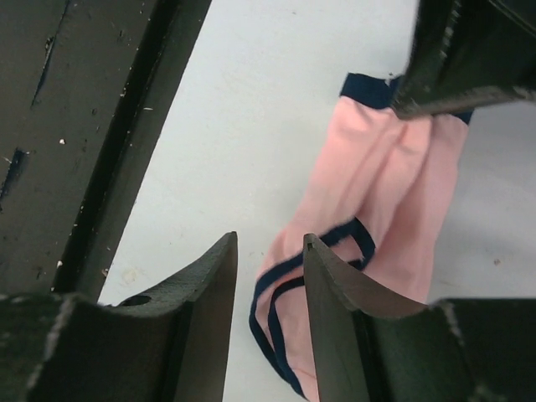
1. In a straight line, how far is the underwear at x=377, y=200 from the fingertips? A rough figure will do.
0.09 metres
